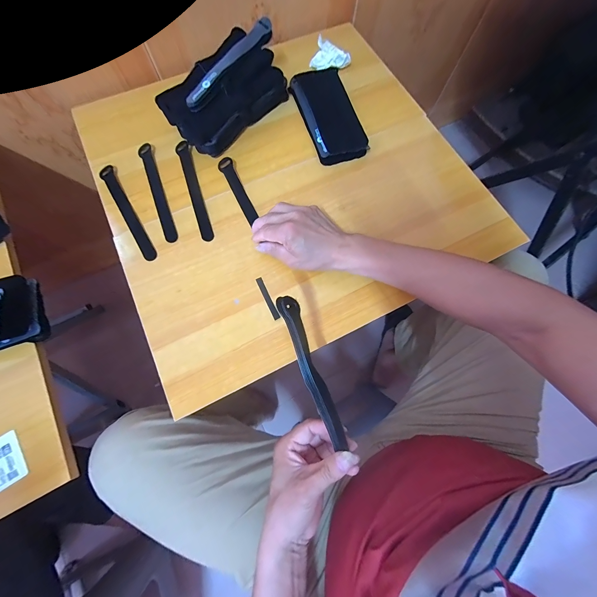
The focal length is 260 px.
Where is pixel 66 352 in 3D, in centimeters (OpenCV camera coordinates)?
(-65.7, 15.3, 73.9)

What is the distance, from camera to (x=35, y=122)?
50.0 centimetres

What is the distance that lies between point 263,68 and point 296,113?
85 millimetres

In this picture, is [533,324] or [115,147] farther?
[115,147]

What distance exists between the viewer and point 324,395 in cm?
27.7

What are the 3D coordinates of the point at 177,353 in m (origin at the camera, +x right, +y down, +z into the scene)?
(-0.166, 0.076, 0.361)

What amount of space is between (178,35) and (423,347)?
0.814 meters

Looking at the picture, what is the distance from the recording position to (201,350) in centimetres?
36.4

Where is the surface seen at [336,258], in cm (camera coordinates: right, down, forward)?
(5.0, -5.4, 34.8)

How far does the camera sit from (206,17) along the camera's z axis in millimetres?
478

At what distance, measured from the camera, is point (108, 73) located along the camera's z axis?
488 millimetres

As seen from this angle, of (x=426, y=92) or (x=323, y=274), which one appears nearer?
(x=323, y=274)

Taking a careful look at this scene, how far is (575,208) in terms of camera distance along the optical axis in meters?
1.017

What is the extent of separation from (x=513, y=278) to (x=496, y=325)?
0.055 m

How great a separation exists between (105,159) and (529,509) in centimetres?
69.3

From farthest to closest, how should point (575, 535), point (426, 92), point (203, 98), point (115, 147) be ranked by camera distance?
point (426, 92)
point (115, 147)
point (203, 98)
point (575, 535)

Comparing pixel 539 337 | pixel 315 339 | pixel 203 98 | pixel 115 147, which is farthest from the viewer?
pixel 115 147

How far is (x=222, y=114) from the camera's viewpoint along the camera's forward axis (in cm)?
43.8

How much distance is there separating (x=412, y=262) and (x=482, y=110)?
4.045 feet

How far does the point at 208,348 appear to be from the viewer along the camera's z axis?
0.365 meters

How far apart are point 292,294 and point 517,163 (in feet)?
4.170

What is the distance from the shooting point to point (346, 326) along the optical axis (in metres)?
0.380

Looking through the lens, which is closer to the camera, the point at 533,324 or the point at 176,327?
the point at 533,324
